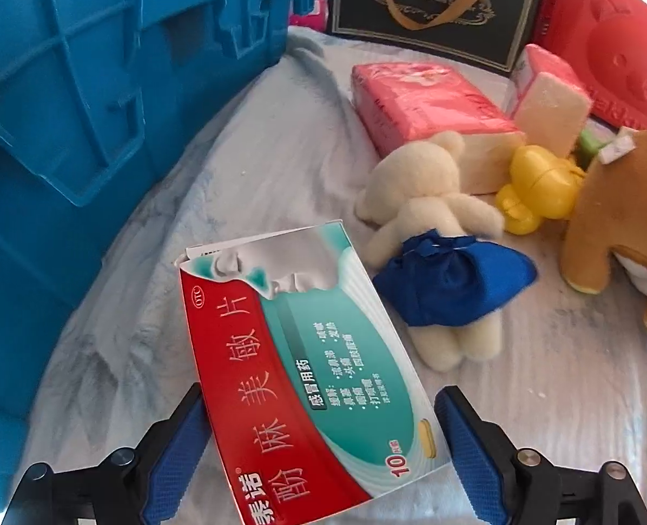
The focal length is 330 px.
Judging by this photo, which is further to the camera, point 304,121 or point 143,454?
point 304,121

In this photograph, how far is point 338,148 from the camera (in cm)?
22.4

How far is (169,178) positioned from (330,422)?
0.615 feet

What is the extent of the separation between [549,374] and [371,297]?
0.353ft

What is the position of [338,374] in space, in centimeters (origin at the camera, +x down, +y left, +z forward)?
(3.5, -0.5, 10.0)

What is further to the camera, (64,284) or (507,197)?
(507,197)

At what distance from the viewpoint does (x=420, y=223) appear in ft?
0.452

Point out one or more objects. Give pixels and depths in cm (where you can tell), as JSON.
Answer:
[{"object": "blue crate", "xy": [37, 92]}, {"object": "yellow toy", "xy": [540, 189], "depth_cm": 15.3}, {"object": "blue skirt", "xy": [437, 254], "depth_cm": 12.3}, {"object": "black gift box", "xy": [431, 0]}]

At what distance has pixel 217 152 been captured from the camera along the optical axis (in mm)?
202

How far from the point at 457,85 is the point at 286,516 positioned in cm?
26.6

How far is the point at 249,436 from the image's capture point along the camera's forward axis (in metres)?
0.086

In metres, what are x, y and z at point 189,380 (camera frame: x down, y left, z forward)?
(0.045, 0.052, 0.116)

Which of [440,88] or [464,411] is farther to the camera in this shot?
[440,88]

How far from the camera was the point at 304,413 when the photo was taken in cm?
9.2

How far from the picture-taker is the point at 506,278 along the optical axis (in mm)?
111

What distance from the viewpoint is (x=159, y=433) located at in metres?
0.076

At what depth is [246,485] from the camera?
0.253 feet

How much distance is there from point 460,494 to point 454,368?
0.058 meters
